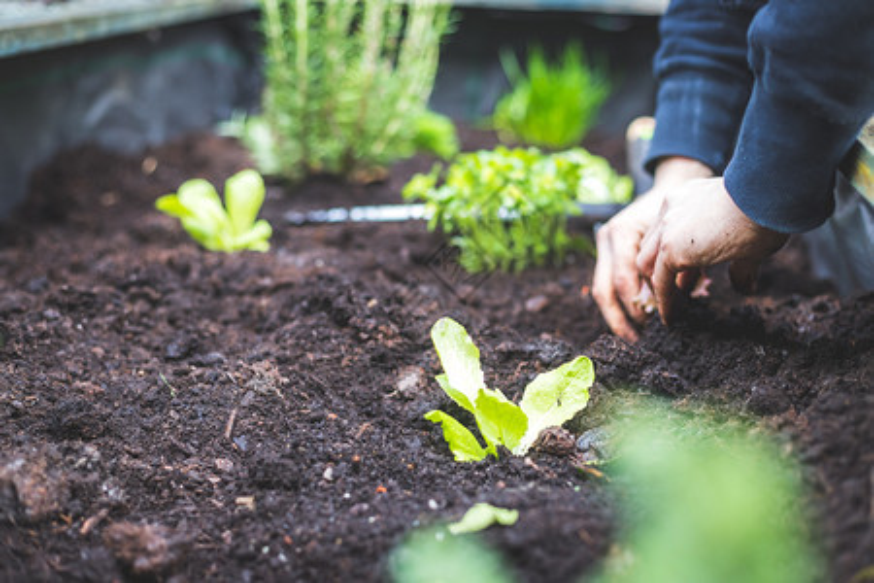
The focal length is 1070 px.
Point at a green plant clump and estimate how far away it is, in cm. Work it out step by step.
Location: (515, 203)
Opposite edges: (404, 197), (632, 187)
Size in pixels = √((632 − 404)² + (197 − 187)²) = 228 px
True size ≈ 20.0 cm
Depth = focal length × true size / size in pixels = 1070 × 20.0 / 228 = 93.9 cm
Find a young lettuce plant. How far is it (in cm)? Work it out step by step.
Location: (496, 405)
Opposite edges: (437, 381), (579, 411)
Size in pixels = √((579 − 437)² + (411 − 381)²) = 145 px
True size ≈ 9.5 cm
Depth = focal length × true size / size in pixels = 1070 × 9.5 / 145 = 70.1 cm
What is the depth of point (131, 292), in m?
0.887
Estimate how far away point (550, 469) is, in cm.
66.3
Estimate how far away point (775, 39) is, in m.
0.612
